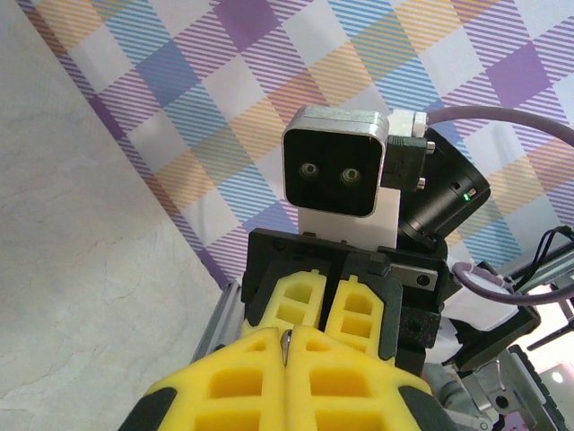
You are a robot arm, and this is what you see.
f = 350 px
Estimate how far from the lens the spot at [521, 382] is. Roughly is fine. It's roughly 61 cm from the lens.
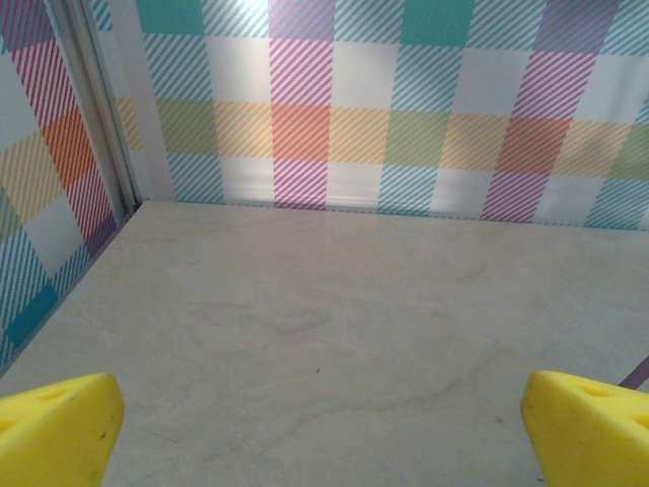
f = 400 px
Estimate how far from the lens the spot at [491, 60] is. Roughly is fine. It's roughly 53 cm from the lens.
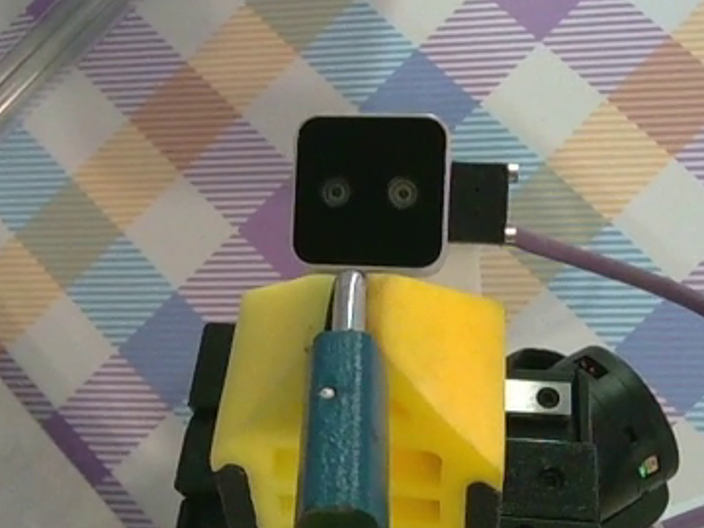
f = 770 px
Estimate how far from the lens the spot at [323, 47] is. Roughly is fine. It's roughly 82 cm from the lens.
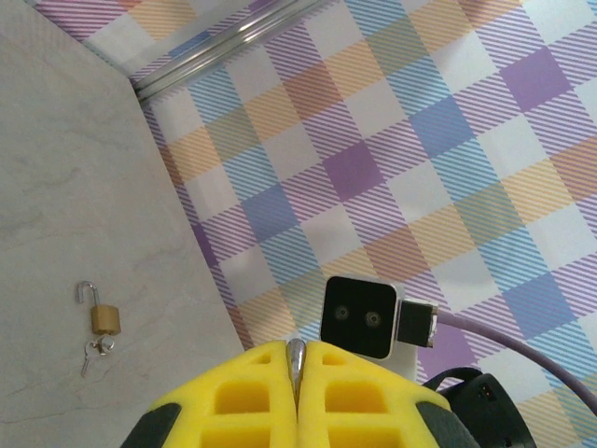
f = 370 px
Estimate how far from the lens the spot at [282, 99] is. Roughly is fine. It's roughly 71 cm from the lens.
